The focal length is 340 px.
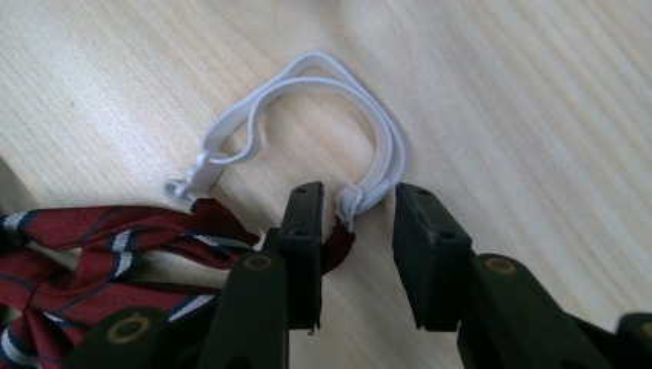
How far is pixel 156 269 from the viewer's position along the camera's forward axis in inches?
4.54

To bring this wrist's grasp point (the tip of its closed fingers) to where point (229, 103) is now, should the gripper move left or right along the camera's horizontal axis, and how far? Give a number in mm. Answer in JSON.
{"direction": "left", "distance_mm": 41}

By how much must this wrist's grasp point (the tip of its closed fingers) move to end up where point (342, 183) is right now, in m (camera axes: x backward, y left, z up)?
(-0.002, 0.003, 0.007)

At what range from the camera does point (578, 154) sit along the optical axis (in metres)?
0.118

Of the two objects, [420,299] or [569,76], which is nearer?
[420,299]

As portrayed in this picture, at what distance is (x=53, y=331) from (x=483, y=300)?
0.124 m

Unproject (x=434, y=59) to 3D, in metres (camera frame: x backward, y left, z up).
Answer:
(-0.115, -0.037, 0.043)

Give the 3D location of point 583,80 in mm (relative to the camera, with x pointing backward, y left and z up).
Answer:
(-116, -90, 36)

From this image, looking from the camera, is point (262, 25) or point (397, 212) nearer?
point (397, 212)

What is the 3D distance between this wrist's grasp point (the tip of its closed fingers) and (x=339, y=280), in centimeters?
2.8

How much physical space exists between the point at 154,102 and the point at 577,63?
0.146 metres

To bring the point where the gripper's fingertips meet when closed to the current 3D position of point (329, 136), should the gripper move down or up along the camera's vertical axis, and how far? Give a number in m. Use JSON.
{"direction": "up", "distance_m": 0.023}

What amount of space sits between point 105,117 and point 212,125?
3.8cm

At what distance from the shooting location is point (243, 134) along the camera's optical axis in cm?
11.4

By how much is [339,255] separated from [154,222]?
53mm

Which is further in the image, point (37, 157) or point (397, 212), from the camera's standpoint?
point (37, 157)

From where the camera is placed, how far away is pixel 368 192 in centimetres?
10.0

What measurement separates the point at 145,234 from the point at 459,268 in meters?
0.090

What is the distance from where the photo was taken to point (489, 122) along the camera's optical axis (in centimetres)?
11.6

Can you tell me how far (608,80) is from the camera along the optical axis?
11.6 centimetres

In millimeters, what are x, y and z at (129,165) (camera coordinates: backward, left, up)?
(-114, 67, 7)

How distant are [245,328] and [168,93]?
0.295 feet

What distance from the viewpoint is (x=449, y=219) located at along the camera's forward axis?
7.6cm

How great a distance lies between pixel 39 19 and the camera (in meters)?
0.111

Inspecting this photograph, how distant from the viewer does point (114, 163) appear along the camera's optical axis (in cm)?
11.4
